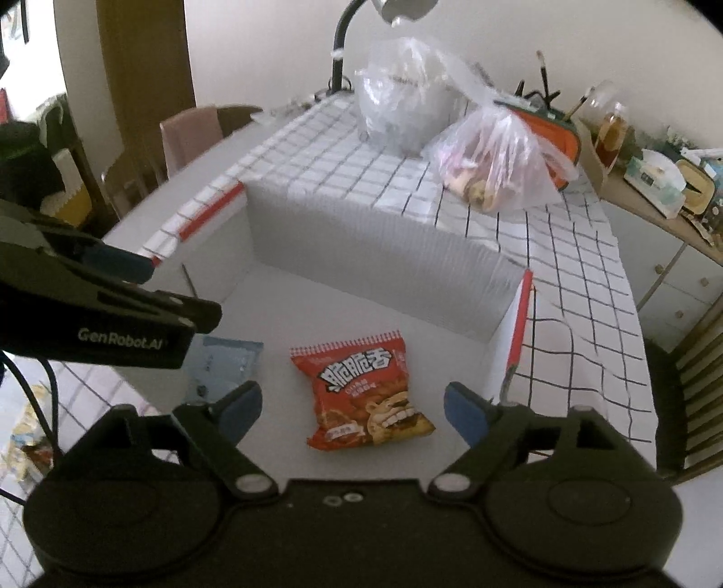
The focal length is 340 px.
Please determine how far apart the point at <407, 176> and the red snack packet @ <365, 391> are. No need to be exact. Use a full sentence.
The distance separating the point at <407, 176> and the red snack packet @ <365, 391> is roughly 394 mm.
